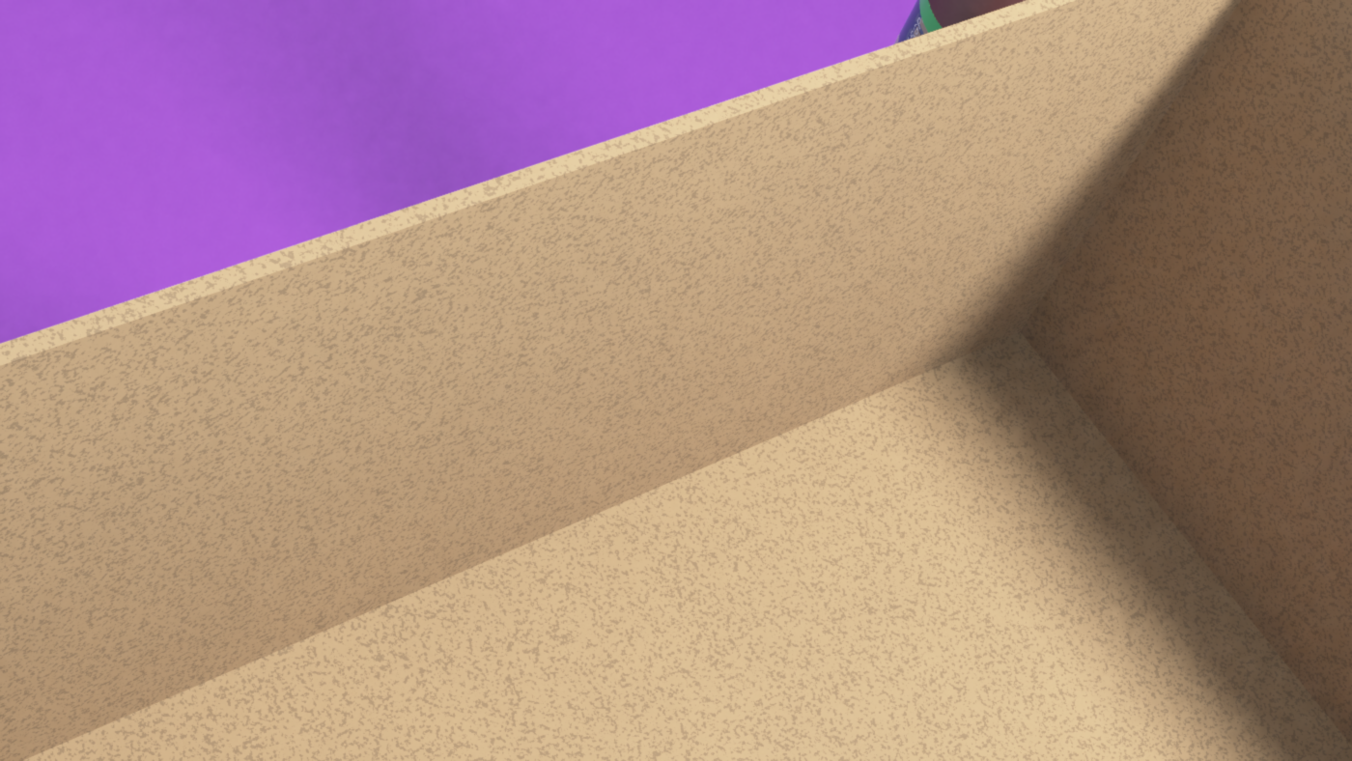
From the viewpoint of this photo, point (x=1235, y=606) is 94.9 cm away.
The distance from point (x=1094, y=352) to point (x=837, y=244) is 18.1 cm.
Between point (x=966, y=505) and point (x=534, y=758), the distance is 20.1 cm.
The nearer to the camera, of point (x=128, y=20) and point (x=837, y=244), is point (x=837, y=244).
